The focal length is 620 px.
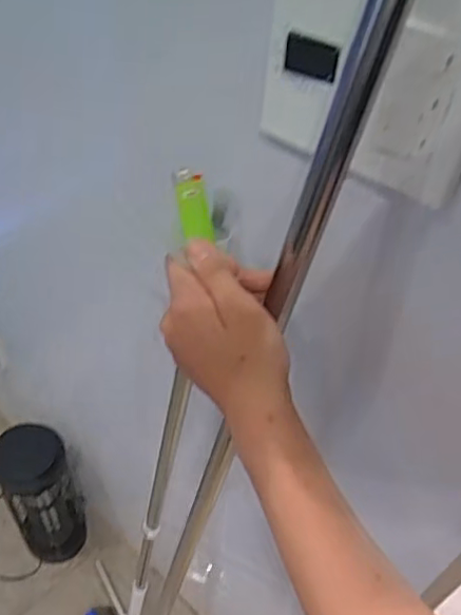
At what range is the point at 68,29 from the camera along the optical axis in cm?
123.2

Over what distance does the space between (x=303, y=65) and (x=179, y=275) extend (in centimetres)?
15.3

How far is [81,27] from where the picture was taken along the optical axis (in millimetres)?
1207

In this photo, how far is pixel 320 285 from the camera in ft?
1.687

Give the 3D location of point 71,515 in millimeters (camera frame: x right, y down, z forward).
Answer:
(-373, 488, 1374)

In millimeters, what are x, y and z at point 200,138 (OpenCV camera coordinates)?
(-81, -390, 1535)

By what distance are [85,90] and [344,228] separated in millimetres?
1084

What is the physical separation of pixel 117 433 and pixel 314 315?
106.3 cm

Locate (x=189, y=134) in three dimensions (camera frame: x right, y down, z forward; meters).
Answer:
(-0.104, -0.384, 1.471)

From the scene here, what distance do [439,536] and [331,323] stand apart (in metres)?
0.232

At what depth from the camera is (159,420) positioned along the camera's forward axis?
1542 millimetres

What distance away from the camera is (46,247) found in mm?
1644

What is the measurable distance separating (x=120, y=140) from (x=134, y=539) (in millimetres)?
947

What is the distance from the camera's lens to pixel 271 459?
40.3cm

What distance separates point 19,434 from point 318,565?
0.970 metres

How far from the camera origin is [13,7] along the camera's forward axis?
1.205m

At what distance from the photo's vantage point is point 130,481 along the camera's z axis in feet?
4.851

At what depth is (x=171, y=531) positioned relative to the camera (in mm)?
1350
